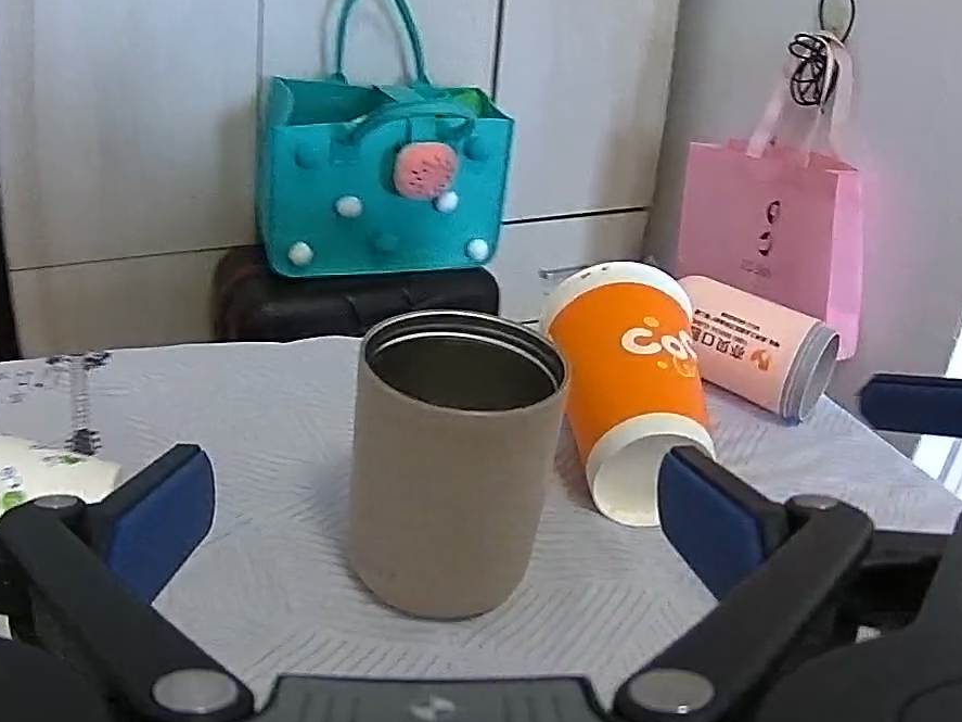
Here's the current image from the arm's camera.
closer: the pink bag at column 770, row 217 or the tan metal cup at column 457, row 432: the tan metal cup
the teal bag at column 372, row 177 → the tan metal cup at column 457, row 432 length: 0.676 meters
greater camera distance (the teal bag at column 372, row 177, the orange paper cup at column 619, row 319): the teal bag
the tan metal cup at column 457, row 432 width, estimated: 0.070 meters
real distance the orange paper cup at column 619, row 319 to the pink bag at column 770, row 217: 0.734 meters
